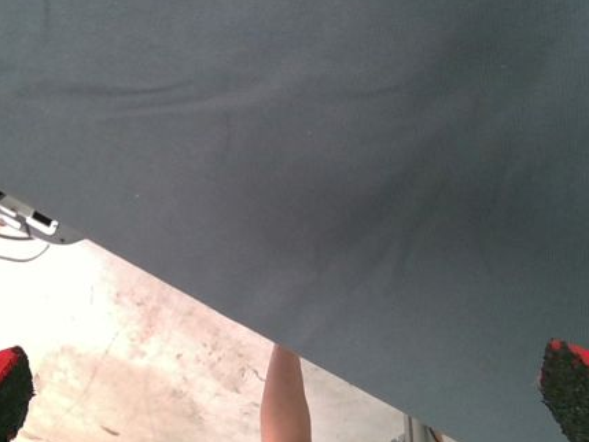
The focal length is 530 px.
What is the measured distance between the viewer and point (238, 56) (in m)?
0.183

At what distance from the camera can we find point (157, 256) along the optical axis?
0.782 ft

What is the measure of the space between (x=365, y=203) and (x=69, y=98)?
0.122 metres

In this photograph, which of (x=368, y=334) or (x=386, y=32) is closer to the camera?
(x=386, y=32)

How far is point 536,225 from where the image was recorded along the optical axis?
214mm

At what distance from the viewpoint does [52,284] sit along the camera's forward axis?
5.052 feet

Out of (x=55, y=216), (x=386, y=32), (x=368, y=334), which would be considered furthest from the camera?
(x=368, y=334)

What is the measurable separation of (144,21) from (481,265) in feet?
0.532

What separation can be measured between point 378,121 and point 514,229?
0.235 ft

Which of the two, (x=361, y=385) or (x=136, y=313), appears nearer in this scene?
(x=361, y=385)

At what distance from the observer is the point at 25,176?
0.713ft

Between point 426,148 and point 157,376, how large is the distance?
5.747ft

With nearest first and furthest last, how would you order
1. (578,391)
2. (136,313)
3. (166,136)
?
(578,391) < (166,136) < (136,313)

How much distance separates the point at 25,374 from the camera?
0.088 metres

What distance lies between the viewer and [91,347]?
1.709 metres

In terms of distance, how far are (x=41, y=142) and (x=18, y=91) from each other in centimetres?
2.2

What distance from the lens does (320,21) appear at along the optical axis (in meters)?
0.174

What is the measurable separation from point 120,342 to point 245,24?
166.9 centimetres

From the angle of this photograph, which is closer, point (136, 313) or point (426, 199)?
point (426, 199)

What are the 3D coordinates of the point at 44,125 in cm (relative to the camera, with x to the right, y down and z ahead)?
(-9.9, -3.8, 20.3)

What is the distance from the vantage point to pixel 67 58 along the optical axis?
0.186m

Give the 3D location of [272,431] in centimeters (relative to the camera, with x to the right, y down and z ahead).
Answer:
(-4.5, 42.7, 105.8)

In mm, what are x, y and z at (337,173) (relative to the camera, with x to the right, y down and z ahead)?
(16, -18, 207)
